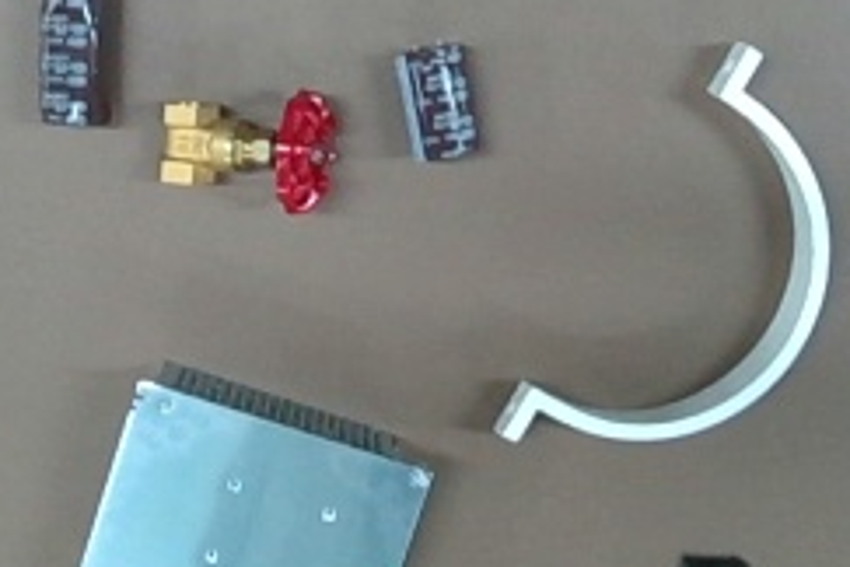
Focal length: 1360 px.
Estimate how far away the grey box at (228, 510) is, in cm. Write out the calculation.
True span ≈ 13.0 cm
Endpoints: (108, 473), (402, 564)
Span in pixels = √((402 − 108)² + (564 − 473)²) = 308 px
Depth = focal length × true span / span in pixels = 1360 × 13.0 / 308 = 57.4 cm
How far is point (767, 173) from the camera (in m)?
0.60
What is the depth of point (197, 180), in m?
0.58
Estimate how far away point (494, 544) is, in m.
0.61
